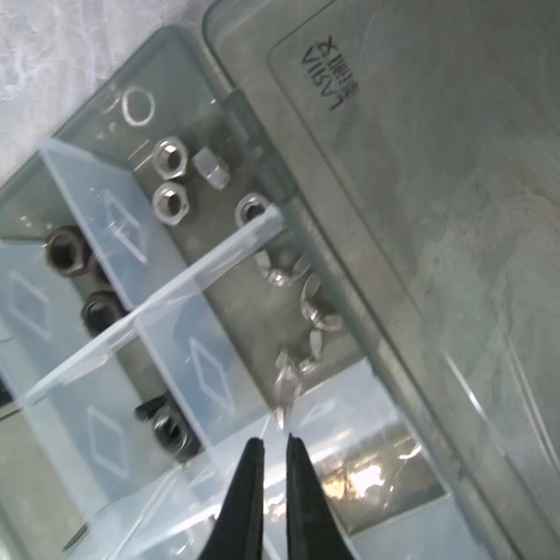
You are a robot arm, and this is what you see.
Sorting detections by x ascending, would the silver fastener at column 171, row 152 come after or before an object sitting exactly at the image centre?
A. after
B. before
B. before
Which side of centre would the silver fastener appear on in a copy of this photo wrongly mirrored left-to-right twice, left or right?
A. right
B. left
B. left
